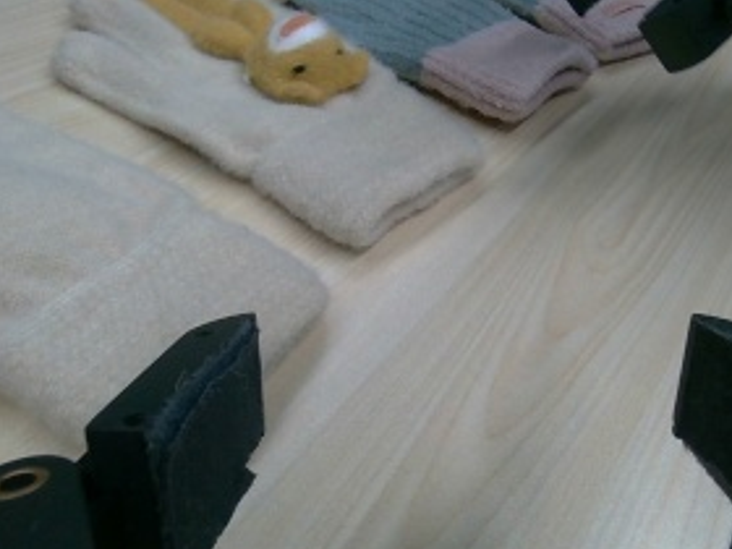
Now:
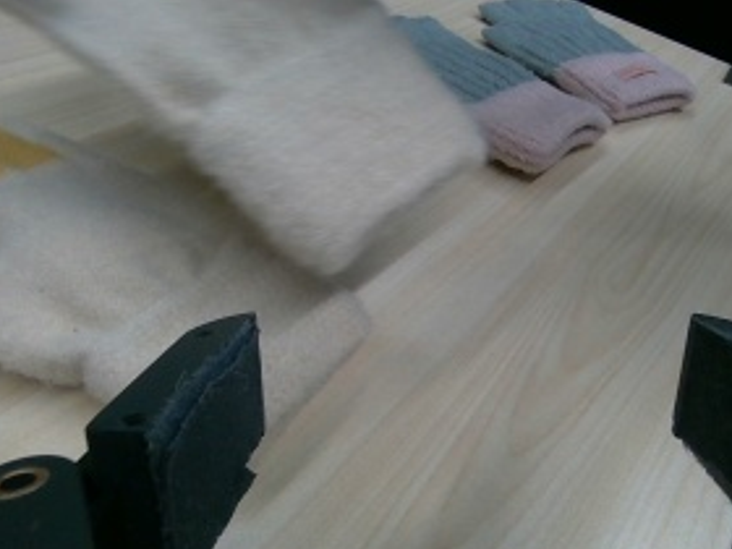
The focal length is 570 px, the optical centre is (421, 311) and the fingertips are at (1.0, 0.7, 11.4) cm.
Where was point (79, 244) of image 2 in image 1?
out of view
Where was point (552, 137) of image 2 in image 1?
[532, 80]
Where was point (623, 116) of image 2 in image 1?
[610, 56]
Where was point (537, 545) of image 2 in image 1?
[519, 537]
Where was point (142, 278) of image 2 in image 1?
[58, 255]
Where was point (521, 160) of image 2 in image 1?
[497, 107]
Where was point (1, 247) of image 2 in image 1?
out of view
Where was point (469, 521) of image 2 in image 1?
[443, 513]
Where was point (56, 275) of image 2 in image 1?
out of view
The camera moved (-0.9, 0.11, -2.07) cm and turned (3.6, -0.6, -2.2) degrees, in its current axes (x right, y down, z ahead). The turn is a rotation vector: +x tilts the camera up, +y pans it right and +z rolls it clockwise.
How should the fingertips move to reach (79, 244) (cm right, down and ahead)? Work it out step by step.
Same point in image 1: out of view, so can't triangulate
Estimated depth ≈ 18.3 cm
Right of the camera = (x - centre x) × depth / focal length = (79 - 421) × 18.3 / 570 = -11.0 cm
Down from the camera = (y - centre y) × depth / focal length = (244 - 311) × 18.3 / 570 = -2.2 cm
Offset = (right, down, depth) - fingertips = (-11.0, -2.2, 18.3) - (1.0, 0.7, 11.4) = (-12.0, -2.9, 6.9) cm
Between the fingers? no
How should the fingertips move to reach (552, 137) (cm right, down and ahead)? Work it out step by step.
Same point in image 1: (532, 80)
Lens distortion: small
Without the rotation = (532, 80) rotated by (-3.6, 0.6, 2.2) degrees = (544, 125)
Disparity in y = 125 - 137 = -12 px
Pixels from centre = 125 - 311 = -186 px
Depth = (focal length × move down - pixels from centre × move ahead) / disparity = (570 × 0.11 - (-186) × (-2.07)) / (-12) = (62.7 - 385.02) / (-12) = -322.32 / (-12) = 26.9 cm
Right of the camera = (x - centre x) × depth / focal length = (552 - 421) × 26.9 / 570 = 6.2 cm
Down from the camera = (y - centre y) × depth / focal length = (137 - 311) × 26.9 / 570 = -8.2 cm
Offset = (right, down, depth) - fingertips = (6.2, -8.2, 26.9) - (1.0, 0.7, 11.4) = (5.2, -8.9, 15.5) cm
Between the fingers? no
